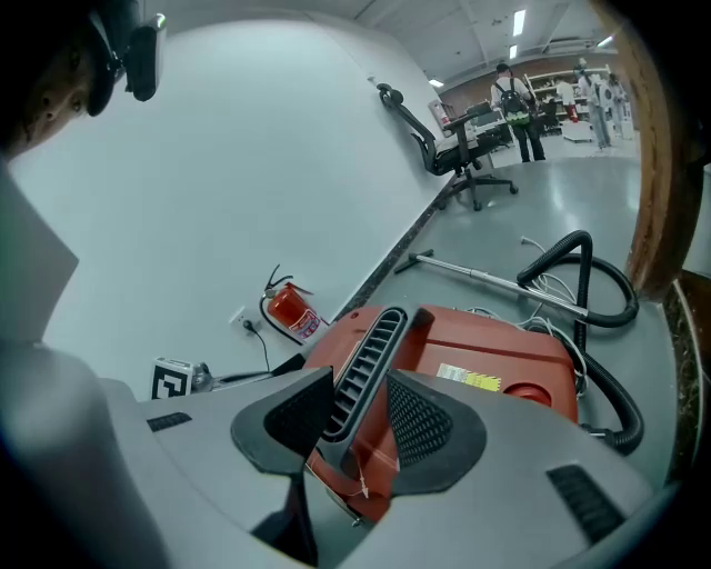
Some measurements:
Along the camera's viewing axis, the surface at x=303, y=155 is 649 mm out.
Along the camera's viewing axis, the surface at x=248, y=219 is 555 mm out.
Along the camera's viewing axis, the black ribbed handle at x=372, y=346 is 114 mm out.
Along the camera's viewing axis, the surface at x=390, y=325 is 119 mm out.
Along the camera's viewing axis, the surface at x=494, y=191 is 1026 mm out.
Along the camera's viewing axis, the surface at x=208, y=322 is 488 mm out.
